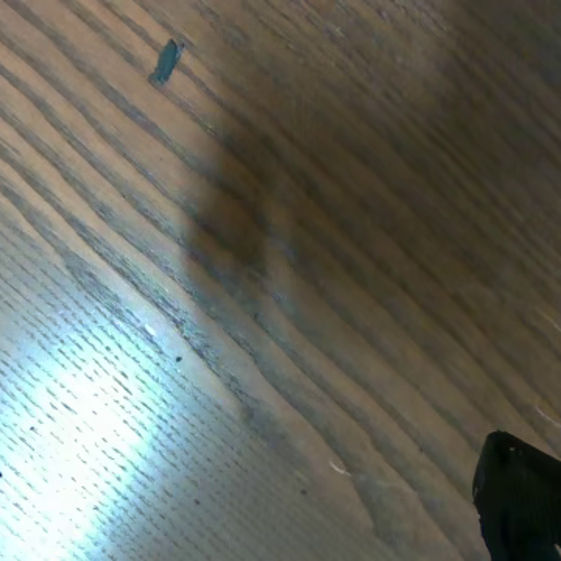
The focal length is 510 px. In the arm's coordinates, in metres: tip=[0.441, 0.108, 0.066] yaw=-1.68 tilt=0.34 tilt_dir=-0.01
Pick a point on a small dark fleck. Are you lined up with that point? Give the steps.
Small dark fleck: pixel (172, 49)
Spot straight below the gripper: (232, 351)
Gap right in the picture ≈ -0.020 m
Gap up in the picture ≈ 0.100 m
Picture right, in the arm's axes = (cos(yaw), sin(yaw)) = (cos(-1.68), sin(-1.68)) = (-0.109, -0.994)
Picture up, in the arm's axes = (-sin(yaw), cos(yaw)) = (0.994, -0.109)
Move = gap right × picture right + gap up × picture up = -0.020 × (-0.109, -0.994) + 0.100 × (0.994, -0.109) = (0.102, 0.009) m
Target = tip + move = (0.441, 0.108) + (0.102, 0.009) = (0.543, 0.117) m
Length of the move = √(0.102² + 0.009²) = 0.102 m
Lined up (within 0.02 m)? 0.102 ≥ 0.02, so no
